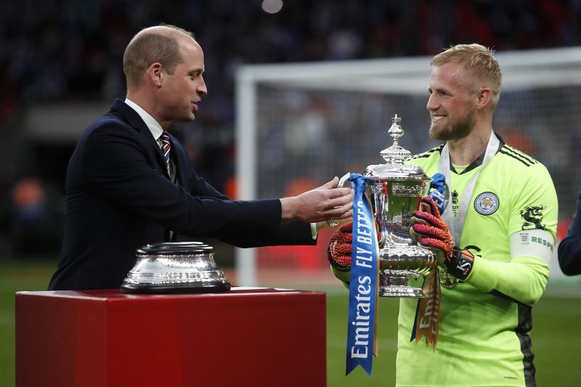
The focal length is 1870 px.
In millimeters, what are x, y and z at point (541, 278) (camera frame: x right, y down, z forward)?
(756, 256, 5629)

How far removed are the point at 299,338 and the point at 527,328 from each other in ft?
3.43

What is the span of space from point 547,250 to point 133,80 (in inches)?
58.2

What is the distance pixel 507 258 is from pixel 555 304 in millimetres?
15367

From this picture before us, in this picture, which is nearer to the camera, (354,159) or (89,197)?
(89,197)

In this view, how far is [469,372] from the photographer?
19.1 feet

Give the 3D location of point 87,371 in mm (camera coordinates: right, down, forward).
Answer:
(-526, 461, 4840)

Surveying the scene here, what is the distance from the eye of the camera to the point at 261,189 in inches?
886

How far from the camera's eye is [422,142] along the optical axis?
21609 mm

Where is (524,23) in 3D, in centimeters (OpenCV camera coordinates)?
(401, -291, 3195)

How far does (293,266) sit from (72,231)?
1740 centimetres

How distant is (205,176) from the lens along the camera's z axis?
105 ft

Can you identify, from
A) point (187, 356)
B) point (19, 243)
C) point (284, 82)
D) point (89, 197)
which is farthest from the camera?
point (19, 243)

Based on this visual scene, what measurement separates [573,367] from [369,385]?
201cm

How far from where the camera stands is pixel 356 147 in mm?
22656

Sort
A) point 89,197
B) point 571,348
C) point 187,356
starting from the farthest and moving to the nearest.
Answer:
1. point 571,348
2. point 89,197
3. point 187,356

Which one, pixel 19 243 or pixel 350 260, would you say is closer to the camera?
pixel 350 260

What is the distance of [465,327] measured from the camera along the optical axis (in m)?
5.91

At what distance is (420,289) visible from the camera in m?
5.53

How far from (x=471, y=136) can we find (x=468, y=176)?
0.53 ft

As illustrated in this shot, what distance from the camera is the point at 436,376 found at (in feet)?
19.4

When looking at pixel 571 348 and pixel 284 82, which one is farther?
pixel 284 82

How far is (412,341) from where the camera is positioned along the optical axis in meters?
6.08
